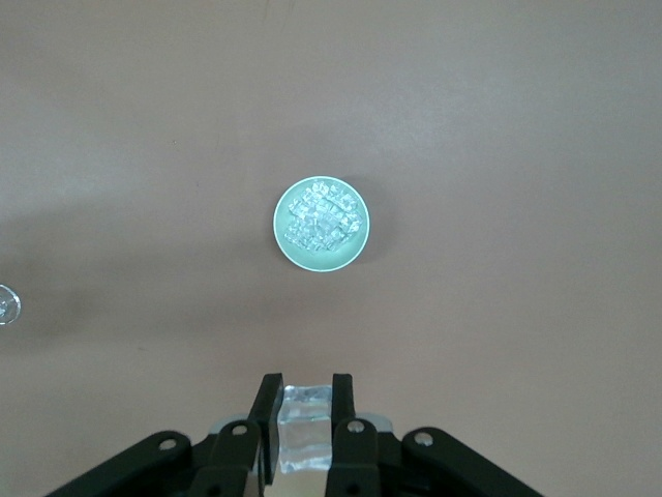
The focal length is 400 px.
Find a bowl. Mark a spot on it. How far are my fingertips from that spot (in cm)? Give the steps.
Where the fingertips would meet: pixel (307, 396), depth ≈ 16.4 cm
Bowl: pixel (323, 261), depth ≈ 59.9 cm
Ahead = object depth - fingertip depth = 59.9 - 16.4 = 43.5 cm
Right of the fingertips ≈ -0.5 cm
Down from the fingertips ≈ -4.3 cm
Straight-line distance = √(ahead² + right² + down²) = √(43.5² + (-0.5)² + (-4.3)²) = 43.7 cm
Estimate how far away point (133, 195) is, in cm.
62.3
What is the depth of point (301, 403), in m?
0.149
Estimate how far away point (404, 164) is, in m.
0.597
